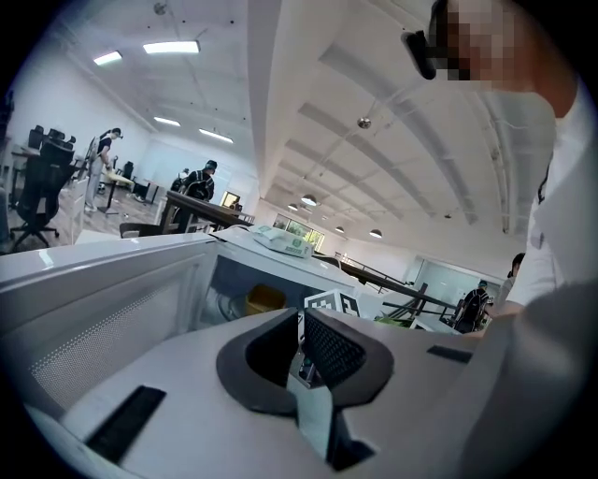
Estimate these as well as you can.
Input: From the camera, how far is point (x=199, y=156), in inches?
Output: 158.7 in
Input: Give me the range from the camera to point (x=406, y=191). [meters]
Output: 3.461 m
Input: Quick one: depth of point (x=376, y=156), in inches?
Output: 117.4 in
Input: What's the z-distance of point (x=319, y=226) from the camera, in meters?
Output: 6.472 m
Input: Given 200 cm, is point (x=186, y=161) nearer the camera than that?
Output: no
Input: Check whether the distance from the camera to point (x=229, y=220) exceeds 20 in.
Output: yes
